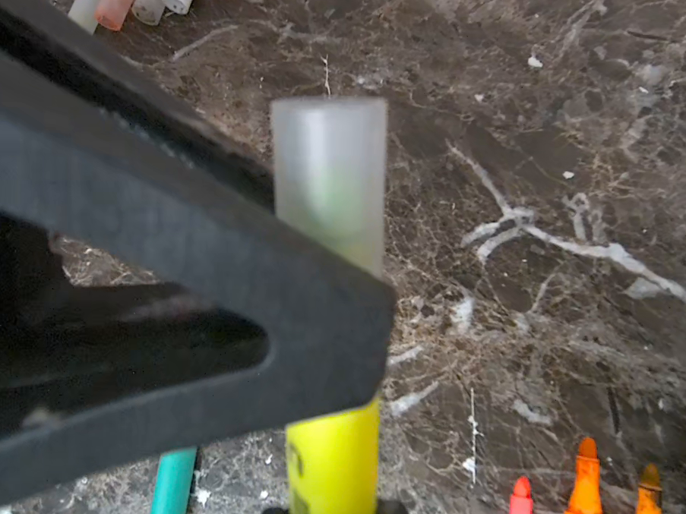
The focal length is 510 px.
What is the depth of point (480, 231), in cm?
23.4
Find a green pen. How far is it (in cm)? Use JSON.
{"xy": [171, 507], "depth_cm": 21.9}
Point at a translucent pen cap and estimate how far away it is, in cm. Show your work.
Location: (328, 134)
Edges: (276, 186), (384, 186)
Size in pixels = 384 - 276 = 108 px
True size ≈ 1.6 cm
Distance from the camera = focal length * true size / size in pixels = 510 * 1.6 / 108 = 7.6 cm
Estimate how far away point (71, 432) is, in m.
0.06
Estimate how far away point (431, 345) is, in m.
0.23
